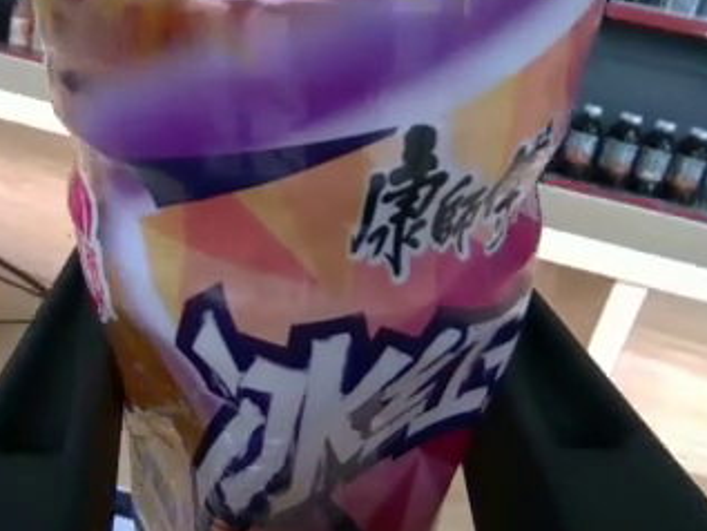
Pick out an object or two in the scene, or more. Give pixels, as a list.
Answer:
- tea bottle (313,242)

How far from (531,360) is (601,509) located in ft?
0.086

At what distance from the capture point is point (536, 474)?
0.268 ft

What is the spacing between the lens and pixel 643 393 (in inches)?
21.12

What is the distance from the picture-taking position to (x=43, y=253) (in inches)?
22.43

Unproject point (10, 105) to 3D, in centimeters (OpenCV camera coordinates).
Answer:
(-22.0, -10.3, 43.5)

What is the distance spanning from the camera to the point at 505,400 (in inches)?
3.61

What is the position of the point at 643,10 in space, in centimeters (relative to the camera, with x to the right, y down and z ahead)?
(61.2, -55.2, 168.2)

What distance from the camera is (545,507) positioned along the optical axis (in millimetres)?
78

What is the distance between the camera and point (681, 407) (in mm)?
537

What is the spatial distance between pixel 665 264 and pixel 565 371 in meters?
0.359

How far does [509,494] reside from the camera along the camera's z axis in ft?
0.290

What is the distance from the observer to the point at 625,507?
77mm
